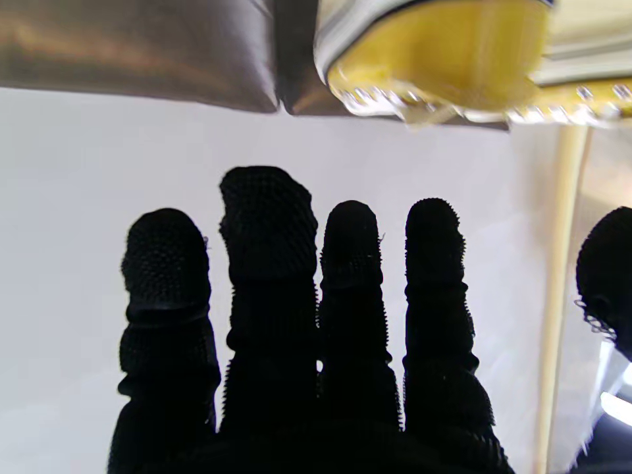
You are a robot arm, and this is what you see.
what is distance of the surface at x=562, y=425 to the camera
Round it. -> around 89 centimeters
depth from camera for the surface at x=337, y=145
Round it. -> around 36 centimeters
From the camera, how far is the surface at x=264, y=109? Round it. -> around 31 centimeters
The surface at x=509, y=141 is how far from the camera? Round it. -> around 53 centimeters
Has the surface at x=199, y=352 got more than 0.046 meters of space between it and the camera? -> yes
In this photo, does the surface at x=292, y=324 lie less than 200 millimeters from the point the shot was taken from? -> yes
